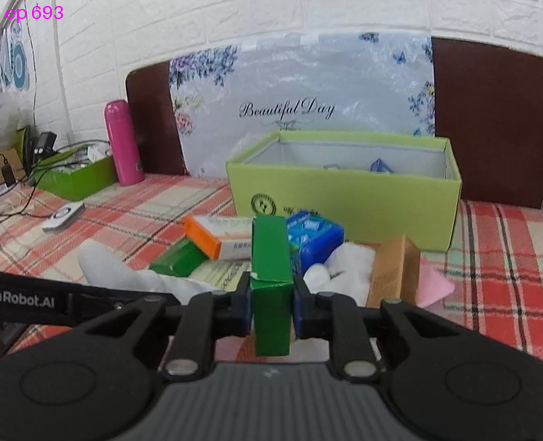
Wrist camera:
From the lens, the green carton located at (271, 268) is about 13 cm away.
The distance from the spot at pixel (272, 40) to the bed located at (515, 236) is 46 cm.
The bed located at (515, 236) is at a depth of 29 cm.
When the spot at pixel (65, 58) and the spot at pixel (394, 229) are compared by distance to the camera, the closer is the spot at pixel (394, 229).
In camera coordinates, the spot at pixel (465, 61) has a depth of 32 cm.
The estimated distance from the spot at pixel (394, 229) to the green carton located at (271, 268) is 23 cm.
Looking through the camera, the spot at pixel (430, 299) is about 20 cm away.
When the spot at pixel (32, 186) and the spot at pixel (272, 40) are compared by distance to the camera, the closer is the spot at pixel (272, 40).
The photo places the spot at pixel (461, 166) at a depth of 39 cm.
